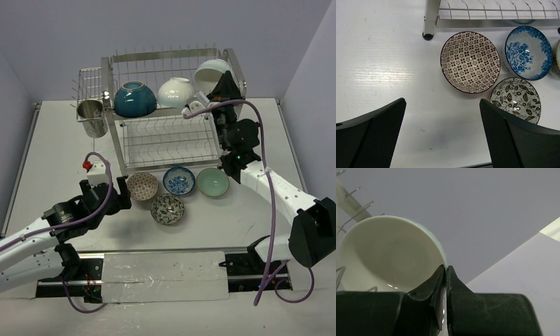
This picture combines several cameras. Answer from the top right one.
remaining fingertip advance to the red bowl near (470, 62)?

145 millimeters

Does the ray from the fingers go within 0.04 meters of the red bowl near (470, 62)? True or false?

False

